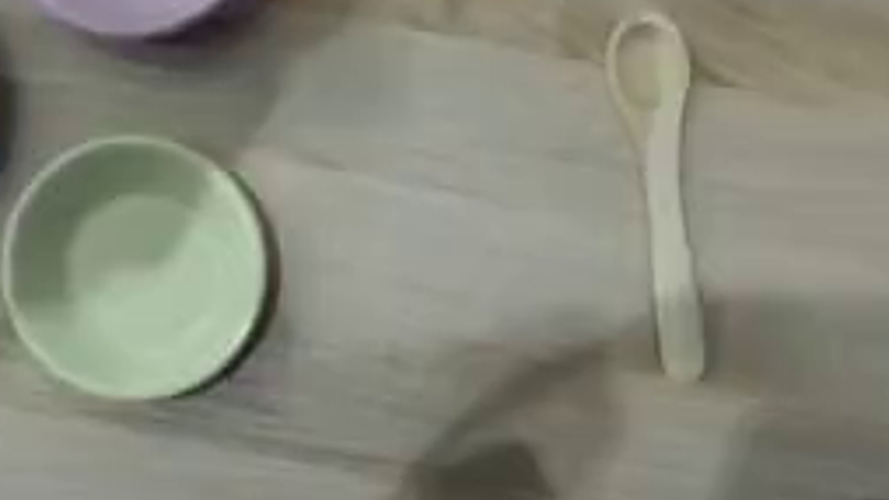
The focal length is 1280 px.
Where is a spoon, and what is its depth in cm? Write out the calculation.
Pixel: (659, 187)
Edge pixels: (646, 8), (664, 371)
Size in the image = sqrt((664 - 646)^2 + (371 - 8)^2) = 363 px
Physical size ≈ 10.9 cm
Depth = focal length * physical size / size in the image = 1280 * 10.9 / 363 = 38.4 cm
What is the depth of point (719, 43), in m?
0.385
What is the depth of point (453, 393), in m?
0.393
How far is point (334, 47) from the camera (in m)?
0.388
